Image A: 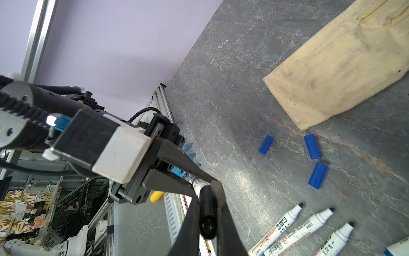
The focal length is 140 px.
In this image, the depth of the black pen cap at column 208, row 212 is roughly 3 in.
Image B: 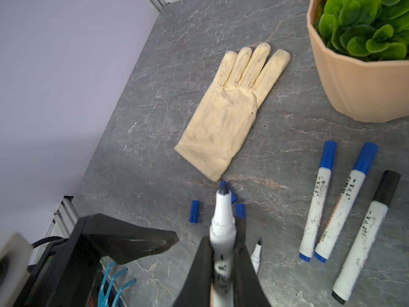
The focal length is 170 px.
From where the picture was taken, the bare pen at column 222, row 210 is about 3 in away.
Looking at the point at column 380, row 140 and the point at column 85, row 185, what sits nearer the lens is the point at column 380, row 140.
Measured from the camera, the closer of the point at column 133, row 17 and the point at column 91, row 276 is the point at column 91, row 276.
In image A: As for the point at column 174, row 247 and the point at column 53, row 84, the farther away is the point at column 53, row 84.
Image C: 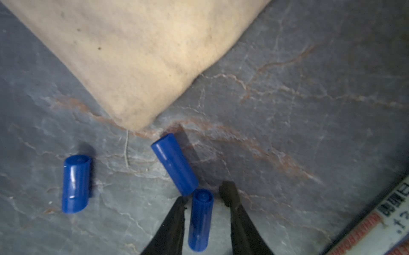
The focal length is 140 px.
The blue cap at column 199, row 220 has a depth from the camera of 3 in.
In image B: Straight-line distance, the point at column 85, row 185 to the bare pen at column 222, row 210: 25 in.
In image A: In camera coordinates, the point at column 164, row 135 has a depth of 8 in.
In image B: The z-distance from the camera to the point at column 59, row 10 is 19 in.
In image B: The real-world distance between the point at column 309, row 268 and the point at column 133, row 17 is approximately 31 in.
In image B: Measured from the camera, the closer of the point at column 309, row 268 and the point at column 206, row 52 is the point at column 309, row 268.
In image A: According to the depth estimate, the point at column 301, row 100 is 10 in from the camera.
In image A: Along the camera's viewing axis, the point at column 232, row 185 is 12 in out.
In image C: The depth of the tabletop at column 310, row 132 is 3 in.
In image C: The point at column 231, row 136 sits 3 in from the camera.
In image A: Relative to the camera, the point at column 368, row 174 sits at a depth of 7 in.
